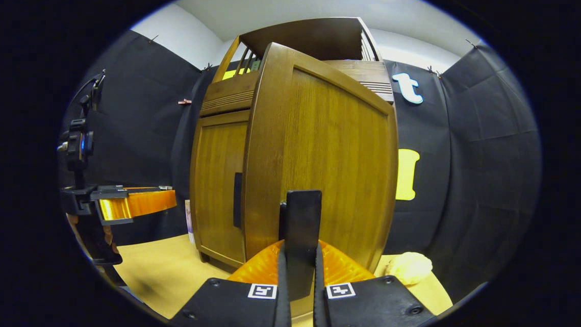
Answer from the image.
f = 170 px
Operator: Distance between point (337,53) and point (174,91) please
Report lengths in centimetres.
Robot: Around 87.1 cm.
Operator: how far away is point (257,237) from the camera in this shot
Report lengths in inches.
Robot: 4.9 in, roughly.
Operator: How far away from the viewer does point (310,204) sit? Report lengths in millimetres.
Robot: 111 mm.
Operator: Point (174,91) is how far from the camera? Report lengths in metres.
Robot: Maybe 0.656 m.
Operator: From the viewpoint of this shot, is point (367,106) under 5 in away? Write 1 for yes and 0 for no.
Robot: 0
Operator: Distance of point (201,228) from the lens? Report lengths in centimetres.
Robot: Its depth is about 41.1 cm.
